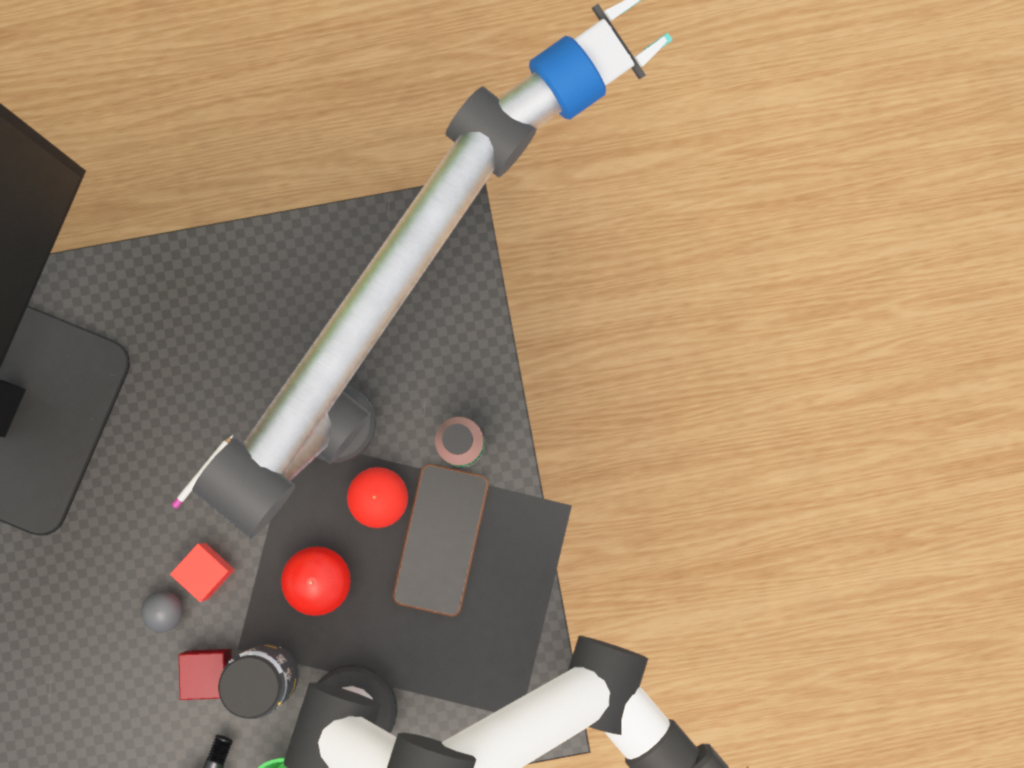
How far is the phone located at (x=440, y=540) from me, looking through this camera, in metres? ~1.70 m
Give the 3D distance separating the cube located at (x=201, y=673) and the pen located at (x=189, y=485). Report lengths in metres. ~0.20 m
Estimate the distance between the camera and the spot at (x=651, y=164). Report lengths in metres. ~2.52 m
What distance separates the spot at (x=947, y=466) from the camera, in metres? ~2.49 m
How much distance lies between the spot at (x=226, y=71) and the spot at (x=651, y=164), point to point, in metres? ~0.68 m
Estimate the camera's range to the pen located at (x=189, y=485). Report lengths in metres. ~1.71 m
